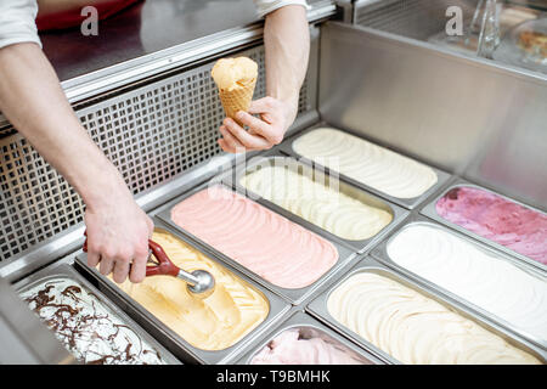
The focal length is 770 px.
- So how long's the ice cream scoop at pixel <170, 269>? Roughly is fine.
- Around 20cm
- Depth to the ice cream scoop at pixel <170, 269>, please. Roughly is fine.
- Around 101cm
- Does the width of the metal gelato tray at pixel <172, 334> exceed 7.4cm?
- Yes
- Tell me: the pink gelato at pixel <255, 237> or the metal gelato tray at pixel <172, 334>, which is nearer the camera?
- The metal gelato tray
